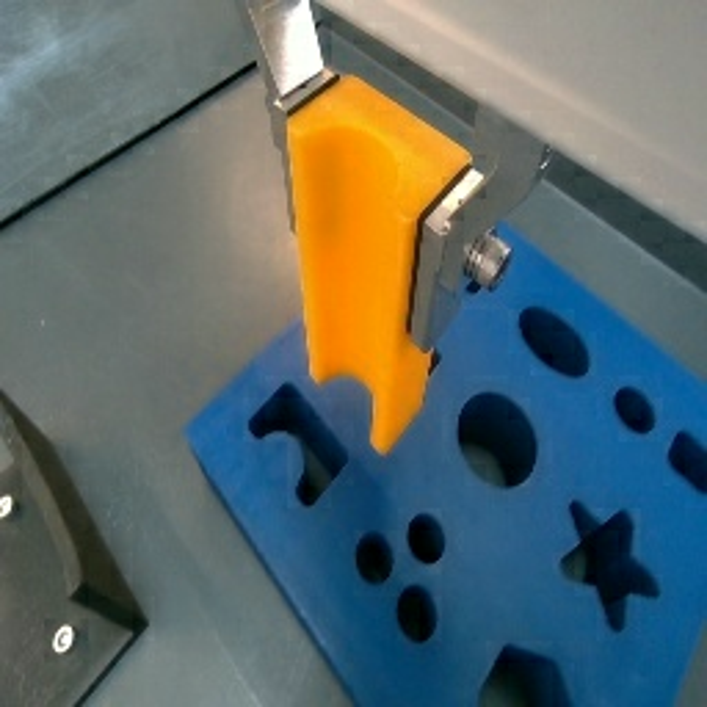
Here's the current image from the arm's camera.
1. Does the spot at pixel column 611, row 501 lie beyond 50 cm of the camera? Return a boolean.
False
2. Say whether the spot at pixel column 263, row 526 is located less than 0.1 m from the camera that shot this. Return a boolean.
False
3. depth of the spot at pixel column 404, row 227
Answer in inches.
Roughly 4.2 in from the viewpoint.
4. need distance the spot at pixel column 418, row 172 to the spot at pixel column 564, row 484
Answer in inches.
approx 6.7 in
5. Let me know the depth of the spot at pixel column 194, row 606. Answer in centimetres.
The camera is 24.1 cm from the spot at pixel column 194, row 606.
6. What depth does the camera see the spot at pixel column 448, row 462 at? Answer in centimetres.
Somewhere near 22.7 cm.
